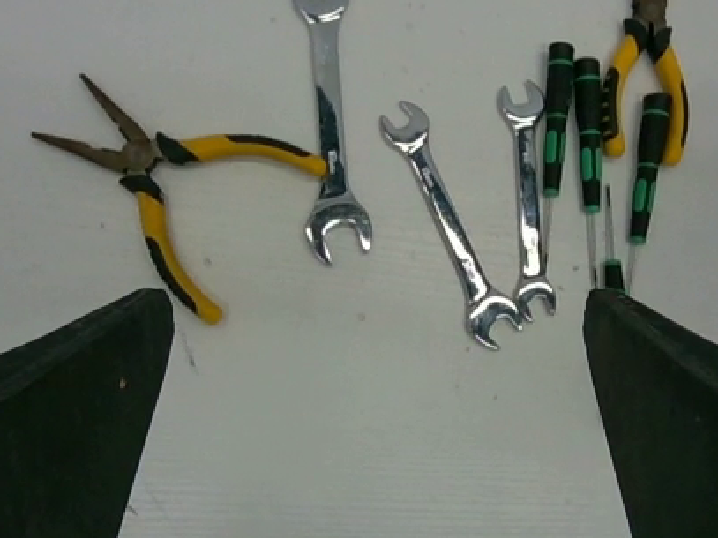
Prompt: Nudging the stored screwdriver at column 588, row 82 sideways with fingers on its left side in the camera's view: away from the gripper or toward the gripper?
Response: away from the gripper

Prompt: Would a gripper entering from the right border of the photo reach the green-and-black screwdriver at column 561, row 52 sooner than one entering from the left border?
Response: yes

